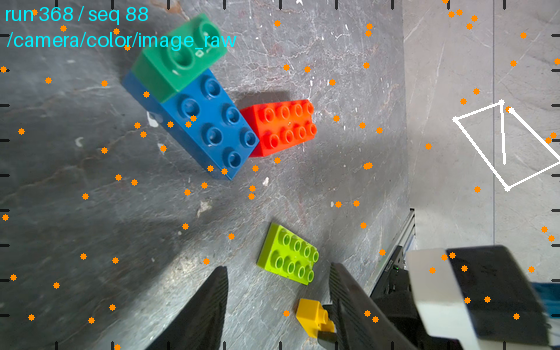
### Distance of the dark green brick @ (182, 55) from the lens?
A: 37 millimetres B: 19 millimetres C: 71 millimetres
C

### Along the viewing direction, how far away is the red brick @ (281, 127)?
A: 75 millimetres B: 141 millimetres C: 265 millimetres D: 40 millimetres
B

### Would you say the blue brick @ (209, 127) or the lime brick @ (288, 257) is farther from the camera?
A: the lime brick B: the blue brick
A

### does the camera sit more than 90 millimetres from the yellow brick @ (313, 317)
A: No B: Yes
B

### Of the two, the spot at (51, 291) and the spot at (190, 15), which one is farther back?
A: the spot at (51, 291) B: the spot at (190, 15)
B

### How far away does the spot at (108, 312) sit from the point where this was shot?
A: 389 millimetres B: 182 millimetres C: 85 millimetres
C

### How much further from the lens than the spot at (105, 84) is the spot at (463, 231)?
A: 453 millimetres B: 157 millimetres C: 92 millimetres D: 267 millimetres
A

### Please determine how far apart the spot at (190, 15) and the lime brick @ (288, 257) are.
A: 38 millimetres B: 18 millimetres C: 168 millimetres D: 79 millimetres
C

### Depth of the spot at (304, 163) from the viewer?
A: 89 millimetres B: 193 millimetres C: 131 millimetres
B

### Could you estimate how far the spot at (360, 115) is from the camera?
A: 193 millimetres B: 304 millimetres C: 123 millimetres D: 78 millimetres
B

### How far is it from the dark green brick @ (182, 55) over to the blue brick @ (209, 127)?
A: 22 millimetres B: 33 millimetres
B

